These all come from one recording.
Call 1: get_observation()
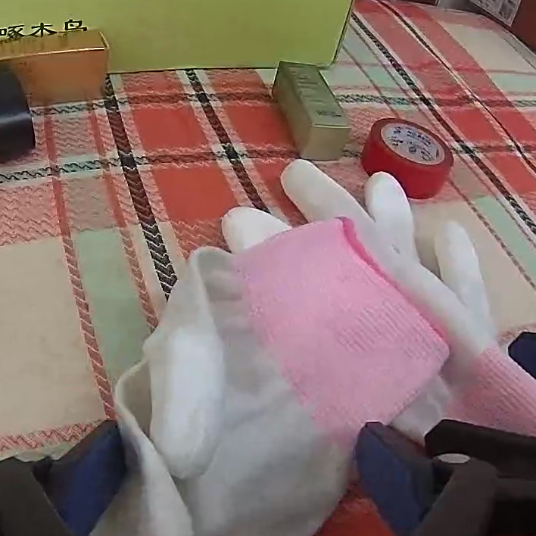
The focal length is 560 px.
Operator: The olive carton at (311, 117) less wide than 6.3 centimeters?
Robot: yes
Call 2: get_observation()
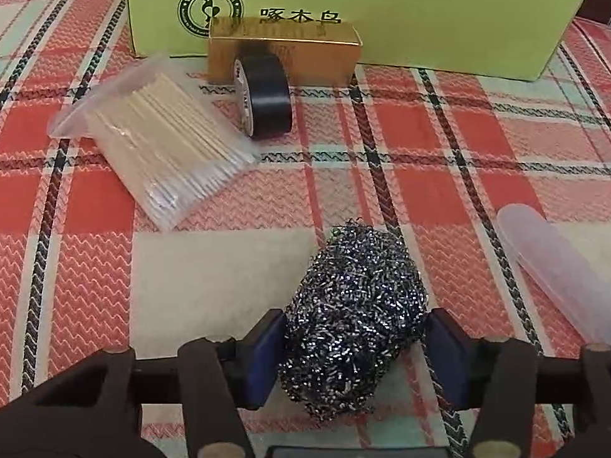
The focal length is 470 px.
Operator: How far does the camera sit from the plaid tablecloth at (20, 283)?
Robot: 14.8 centimeters
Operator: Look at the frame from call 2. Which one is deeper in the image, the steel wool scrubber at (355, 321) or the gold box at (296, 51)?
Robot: the gold box
